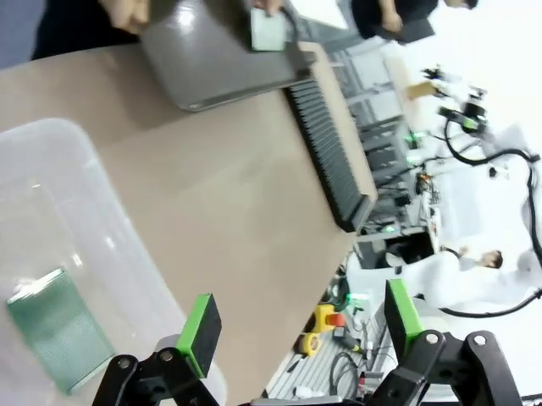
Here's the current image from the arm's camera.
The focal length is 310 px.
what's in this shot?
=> A gripper with green-edged black fingers is over a tan table with a clear plastic bin holding a green rectangular piece, a black slotted rack and a grey tray-like object near someone's hands, with a cluttered lab behind.
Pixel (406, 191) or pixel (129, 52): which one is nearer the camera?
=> pixel (129, 52)
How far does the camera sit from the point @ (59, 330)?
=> approx. 25.1 cm
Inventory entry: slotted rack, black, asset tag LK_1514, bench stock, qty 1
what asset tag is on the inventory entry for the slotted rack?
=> The asset tag is LK_1514.
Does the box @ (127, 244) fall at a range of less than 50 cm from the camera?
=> yes
